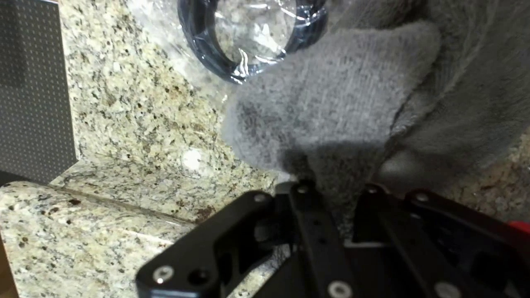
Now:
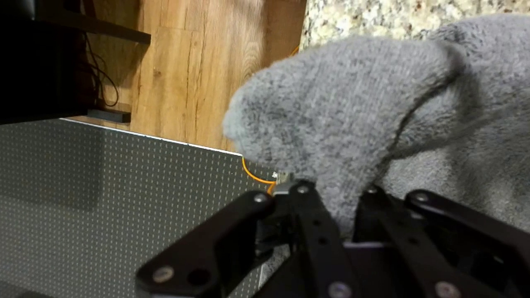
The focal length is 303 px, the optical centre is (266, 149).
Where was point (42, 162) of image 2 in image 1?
out of view
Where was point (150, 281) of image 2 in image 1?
on the gripper
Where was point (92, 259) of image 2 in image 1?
[30, 135]
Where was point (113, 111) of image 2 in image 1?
out of view
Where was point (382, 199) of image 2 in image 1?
on the gripper
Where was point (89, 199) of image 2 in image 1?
[13, 74]
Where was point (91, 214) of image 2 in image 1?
[19, 90]
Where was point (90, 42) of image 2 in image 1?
out of view
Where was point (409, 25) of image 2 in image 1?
out of view
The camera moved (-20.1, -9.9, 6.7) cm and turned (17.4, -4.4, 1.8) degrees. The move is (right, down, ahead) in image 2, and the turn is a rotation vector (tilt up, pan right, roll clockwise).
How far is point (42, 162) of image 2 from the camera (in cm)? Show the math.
In image 1: out of view, so can't triangulate
Estimated depth ≈ 139.5 cm
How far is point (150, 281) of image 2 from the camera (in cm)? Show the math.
In image 1: it moves with the camera, so can't triangulate
Estimated depth ≈ 7.9 cm
